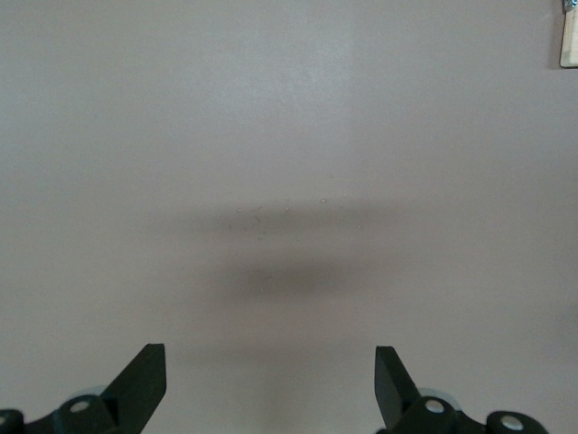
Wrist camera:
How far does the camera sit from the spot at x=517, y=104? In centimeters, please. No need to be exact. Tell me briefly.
The spot at x=517, y=104 appears at a camera distance of 43 cm.
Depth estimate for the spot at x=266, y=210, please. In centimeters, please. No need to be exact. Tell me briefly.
From the lens, the spot at x=266, y=210 is about 47 cm away.
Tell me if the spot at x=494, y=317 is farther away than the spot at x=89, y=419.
Yep.
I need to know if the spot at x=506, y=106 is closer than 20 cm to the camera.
Nope.
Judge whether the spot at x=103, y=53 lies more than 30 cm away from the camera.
Yep.
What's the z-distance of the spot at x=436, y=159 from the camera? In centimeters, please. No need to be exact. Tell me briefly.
The distance from the camera to the spot at x=436, y=159 is 45 cm.
